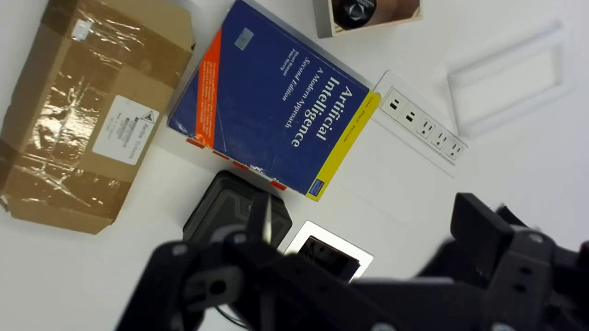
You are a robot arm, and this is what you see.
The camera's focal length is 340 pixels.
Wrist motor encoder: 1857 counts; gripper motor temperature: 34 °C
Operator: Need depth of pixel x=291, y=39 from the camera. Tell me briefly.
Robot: Around 44.2cm.
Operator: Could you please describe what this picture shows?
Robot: A robot's dark gripper is above a white surface holding a taped cardboard box, a blue textbook on artificial intelligence, a white power strip and several other items.
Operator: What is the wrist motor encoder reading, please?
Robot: 1857 counts
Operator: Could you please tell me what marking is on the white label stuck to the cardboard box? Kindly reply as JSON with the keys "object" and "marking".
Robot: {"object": "white label on the cardboard box", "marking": "black printing"}
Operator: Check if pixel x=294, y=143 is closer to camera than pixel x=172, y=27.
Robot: no
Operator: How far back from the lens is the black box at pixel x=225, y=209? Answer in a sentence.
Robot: I'd estimate 45.3cm.
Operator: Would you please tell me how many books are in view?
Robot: There is one book in view.
